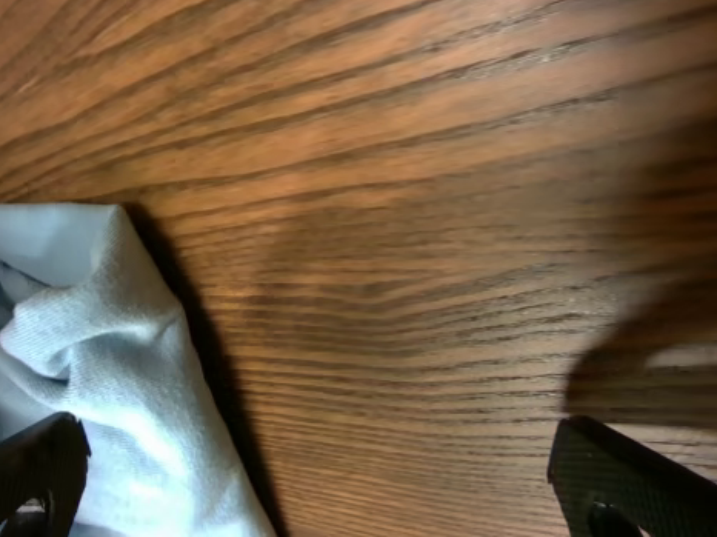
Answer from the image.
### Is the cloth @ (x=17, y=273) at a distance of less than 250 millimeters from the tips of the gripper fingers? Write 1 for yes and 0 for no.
1

